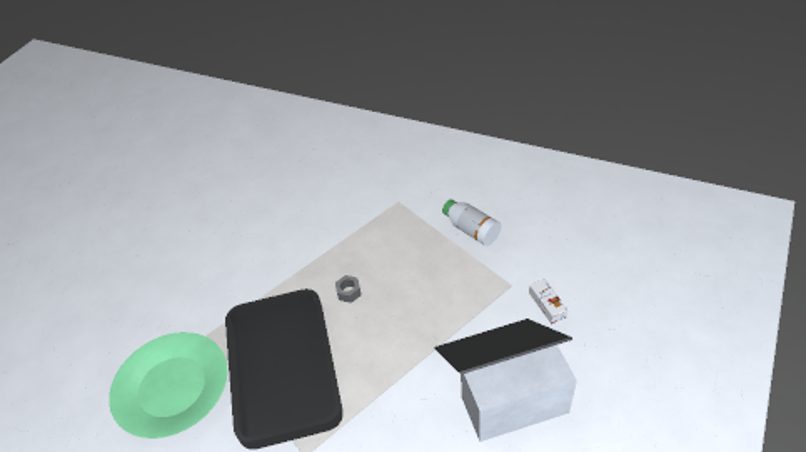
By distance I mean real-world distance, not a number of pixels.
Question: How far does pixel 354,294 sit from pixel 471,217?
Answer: about 23.8 centimeters

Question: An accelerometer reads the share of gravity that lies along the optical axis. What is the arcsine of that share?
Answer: about 47°

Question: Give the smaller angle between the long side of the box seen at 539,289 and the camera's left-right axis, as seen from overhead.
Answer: about 67°

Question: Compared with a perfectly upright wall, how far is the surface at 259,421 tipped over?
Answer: about 90°

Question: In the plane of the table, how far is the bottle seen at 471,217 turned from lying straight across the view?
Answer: about 45°

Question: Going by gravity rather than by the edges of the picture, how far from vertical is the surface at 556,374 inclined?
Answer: about 90°

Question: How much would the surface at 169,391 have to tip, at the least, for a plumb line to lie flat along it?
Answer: about 90°

